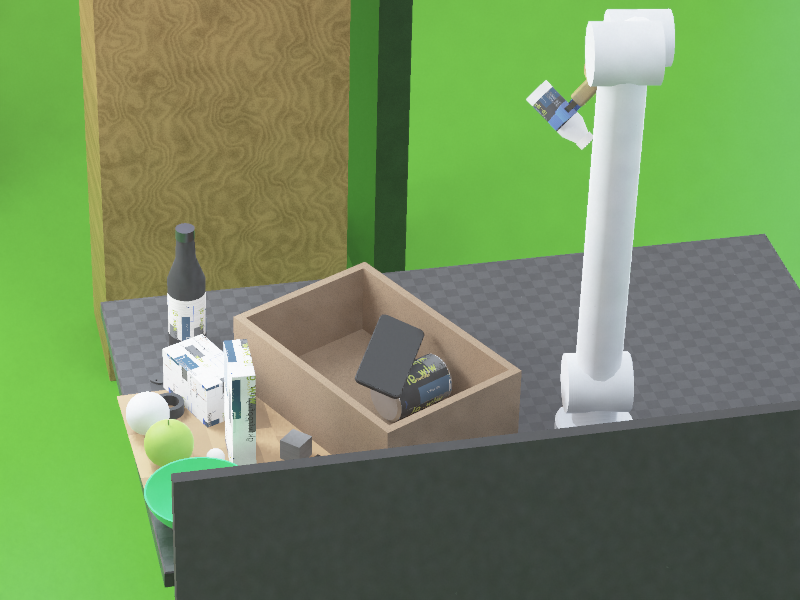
Measured from the camera, the spot at pixel (706, 93) is 6.67 m away.
In camera coordinates, the block at (295, 445) has a depth of 4.05 m.
The phone at (389, 356) lies at a distance from the bottle at (549, 109) of about 0.52 m.
From where the picture was taken, the spot at pixel (685, 359) is about 4.32 m away.
From the lens, the bottle at (549, 109) is about 4.37 m away.
The camera's distance to the phone at (389, 356) comes out to 4.14 m.
